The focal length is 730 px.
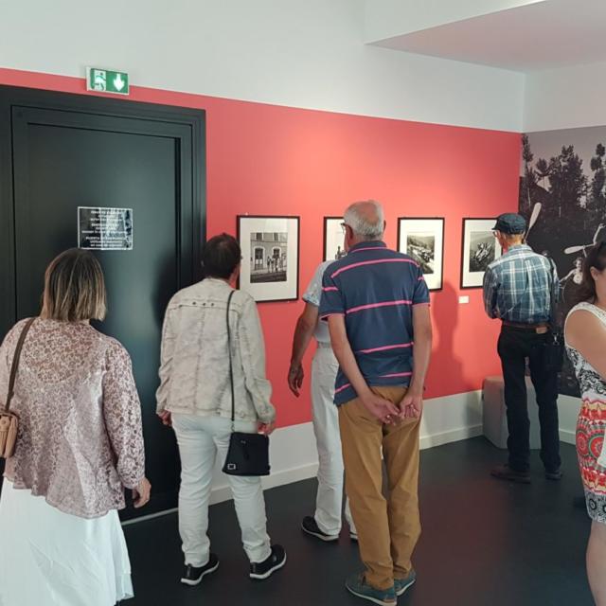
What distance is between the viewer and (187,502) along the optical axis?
3598 mm

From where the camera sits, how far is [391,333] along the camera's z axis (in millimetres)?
3334

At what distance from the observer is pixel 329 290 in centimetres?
338

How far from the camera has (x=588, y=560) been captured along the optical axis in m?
3.02

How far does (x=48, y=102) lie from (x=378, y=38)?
7.79ft

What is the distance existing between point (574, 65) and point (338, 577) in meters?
4.48

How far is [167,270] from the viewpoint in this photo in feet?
14.3

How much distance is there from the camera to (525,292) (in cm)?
509

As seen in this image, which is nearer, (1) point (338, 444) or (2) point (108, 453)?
(2) point (108, 453)

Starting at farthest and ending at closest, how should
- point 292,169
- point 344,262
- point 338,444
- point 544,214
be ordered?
point 544,214
point 292,169
point 338,444
point 344,262

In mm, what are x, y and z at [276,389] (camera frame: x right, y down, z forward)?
(-175, 583, 4922)

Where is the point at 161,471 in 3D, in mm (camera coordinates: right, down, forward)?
(-865, 1027, 4465)

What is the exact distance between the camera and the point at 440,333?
237 inches

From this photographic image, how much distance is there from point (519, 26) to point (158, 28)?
2.31 m

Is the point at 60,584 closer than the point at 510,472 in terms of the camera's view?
Yes

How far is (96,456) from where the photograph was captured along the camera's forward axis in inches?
104

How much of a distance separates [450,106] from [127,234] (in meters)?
2.96

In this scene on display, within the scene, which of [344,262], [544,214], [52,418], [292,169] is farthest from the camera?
[544,214]

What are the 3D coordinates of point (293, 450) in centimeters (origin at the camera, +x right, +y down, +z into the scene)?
(-7, 102, 505)

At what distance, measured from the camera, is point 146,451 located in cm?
439

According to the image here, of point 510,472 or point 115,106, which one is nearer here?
point 115,106

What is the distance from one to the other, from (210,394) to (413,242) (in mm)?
2719

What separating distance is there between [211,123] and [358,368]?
1914 mm
